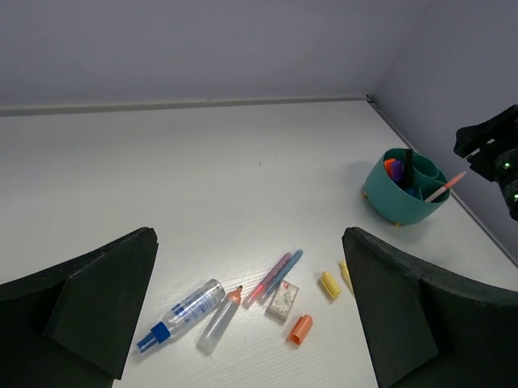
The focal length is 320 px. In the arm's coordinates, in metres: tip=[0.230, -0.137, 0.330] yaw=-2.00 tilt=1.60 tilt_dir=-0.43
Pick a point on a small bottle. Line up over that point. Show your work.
Small bottle: pixel (200, 303)
Going straight down, the gripper lands at: (190, 377)
Error right in the picture: about 0.000 m
Error up in the picture: about 0.087 m
Picture right, in the arm's axes = (cos(yaw), sin(yaw)) = (cos(-2.00), sin(-2.00)) = (-0.416, -0.909)
Picture up, in the arm's axes = (-sin(yaw), cos(yaw)) = (0.909, -0.416)
Move = error right * picture right + error up * picture up = 0.000 * (-0.416, -0.909) + 0.087 * (0.909, -0.416) = (0.079, -0.036) m
Goal = tip + move = (0.230, -0.137) + (0.079, -0.036) = (0.309, -0.173) m
Distance to move = sqrt(0.079^2 + (-0.036)^2) = 0.087 m
Lined up already (within 0.02 m)? 0.087 >= 0.02, so no
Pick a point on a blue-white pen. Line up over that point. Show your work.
Blue-white pen: pixel (297, 255)
Going straight down, the gripper lands at: (190, 377)
Error right in the picture: about 0.151 m
Error up in the picture: about 0.189 m
Picture right, in the arm's axes = (cos(yaw), sin(yaw)) = (cos(-2.00), sin(-2.00)) = (-0.416, -0.909)
Picture up, in the arm's axes = (-sin(yaw), cos(yaw)) = (0.909, -0.416)
Move = error right * picture right + error up * picture up = 0.151 * (-0.416, -0.909) + 0.189 * (0.909, -0.416) = (0.109, -0.216) m
Goal = tip + move = (0.230, -0.137) + (0.109, -0.216) = (0.339, -0.353) m
Distance to move = sqrt(0.109^2 + (-0.216)^2) = 0.242 m
Lined up already (within 0.02 m)? 0.242 >= 0.02, so no
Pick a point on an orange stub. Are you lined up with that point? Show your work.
Orange stub: pixel (303, 326)
Going straight down, the gripper lands at: (190, 377)
Error right in the picture: about 0.146 m
Error up in the picture: about 0.068 m
Picture right, in the arm's axes = (cos(yaw), sin(yaw)) = (cos(-2.00), sin(-2.00)) = (-0.416, -0.909)
Picture up, in the arm's axes = (-sin(yaw), cos(yaw)) = (0.909, -0.416)
Move = error right * picture right + error up * picture up = 0.146 * (-0.416, -0.909) + 0.068 * (0.909, -0.416) = (0.001, -0.161) m
Goal = tip + move = (0.230, -0.137) + (0.001, -0.161) = (0.231, -0.298) m
Distance to move = sqrt(0.001^2 + (-0.161)^2) = 0.161 m
Lined up (within 0.02 m)? 0.161 >= 0.02, so no
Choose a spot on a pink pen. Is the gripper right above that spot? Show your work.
Pink pen: pixel (269, 278)
Going straight down, the gripper lands at: (190, 377)
Error right in the picture: about 0.101 m
Error up in the picture: about 0.141 m
Picture right, in the arm's axes = (cos(yaw), sin(yaw)) = (cos(-2.00), sin(-2.00)) = (-0.416, -0.909)
Picture up, in the arm's axes = (-sin(yaw), cos(yaw)) = (0.909, -0.416)
Move = error right * picture right + error up * picture up = 0.101 * (-0.416, -0.909) + 0.141 * (0.909, -0.416) = (0.086, -0.150) m
Goal = tip + move = (0.230, -0.137) + (0.086, -0.150) = (0.316, -0.287) m
Distance to move = sqrt(0.086^2 + (-0.150)^2) = 0.173 m
Lined up (within 0.02 m)? 0.173 >= 0.02, so no
